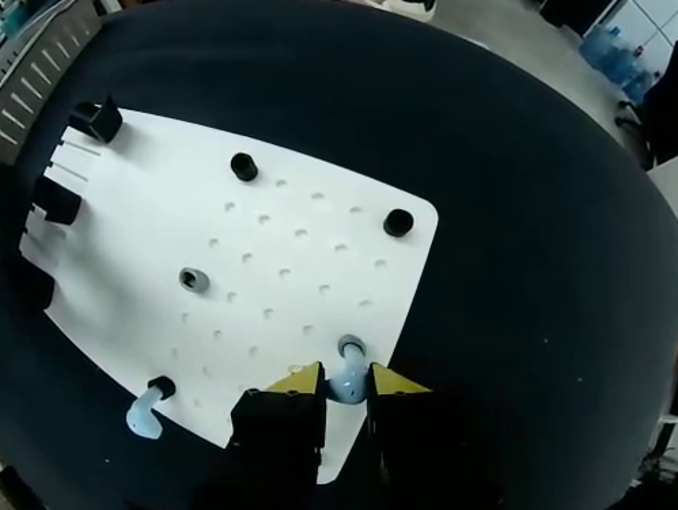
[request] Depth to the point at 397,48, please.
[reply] about 16.8 cm
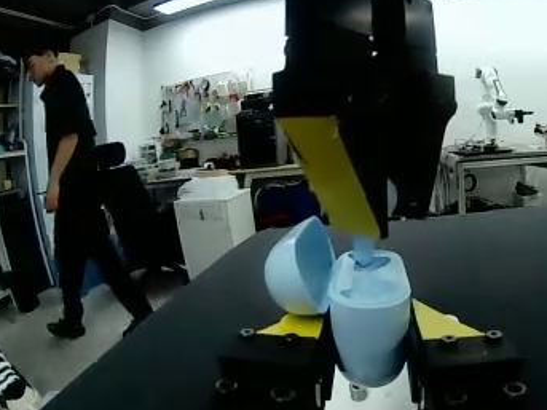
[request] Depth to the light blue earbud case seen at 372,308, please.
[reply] about 8.7 cm
